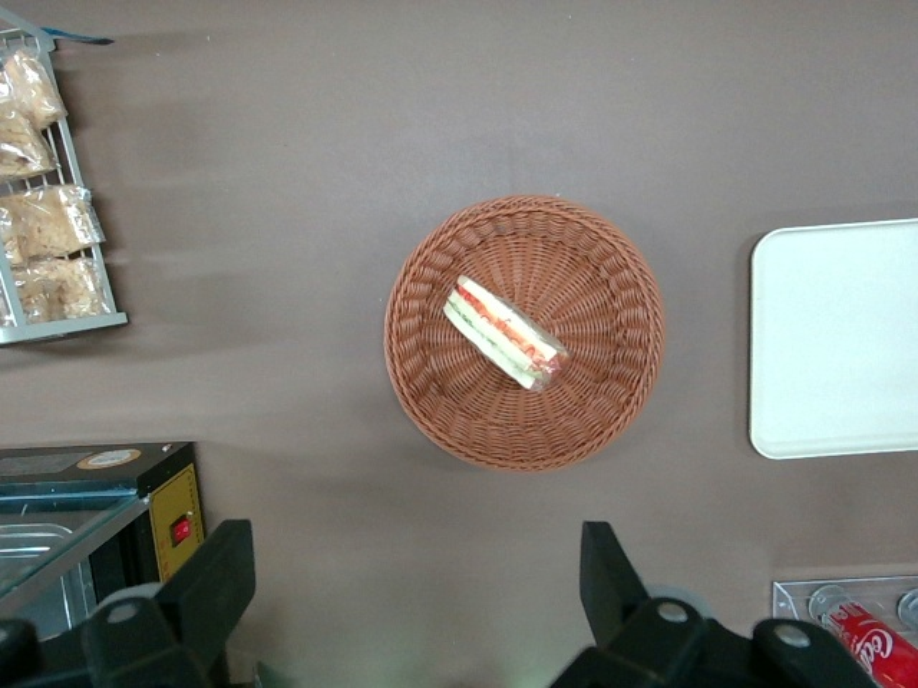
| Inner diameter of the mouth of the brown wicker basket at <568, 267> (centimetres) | 27.5 |
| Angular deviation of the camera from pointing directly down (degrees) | 8 |
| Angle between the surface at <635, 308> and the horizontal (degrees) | 59 |
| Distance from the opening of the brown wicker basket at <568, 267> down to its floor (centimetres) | 4.5 |
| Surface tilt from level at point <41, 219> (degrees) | 17 |
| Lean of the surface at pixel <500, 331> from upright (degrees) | 49 |
